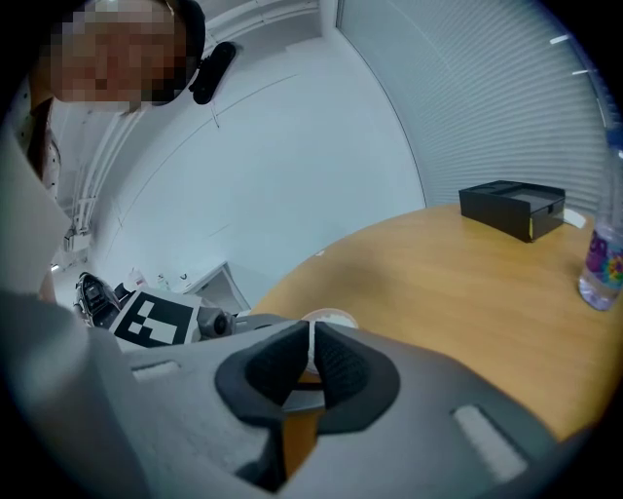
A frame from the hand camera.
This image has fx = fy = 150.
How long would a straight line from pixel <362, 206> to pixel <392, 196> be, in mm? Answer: 290
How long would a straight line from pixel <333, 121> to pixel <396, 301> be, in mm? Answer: 1422
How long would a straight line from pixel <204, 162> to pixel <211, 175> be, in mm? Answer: 182
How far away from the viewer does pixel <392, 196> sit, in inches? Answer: 45.8
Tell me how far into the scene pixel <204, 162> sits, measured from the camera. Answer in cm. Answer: 117.5
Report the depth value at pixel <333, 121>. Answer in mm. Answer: 1015
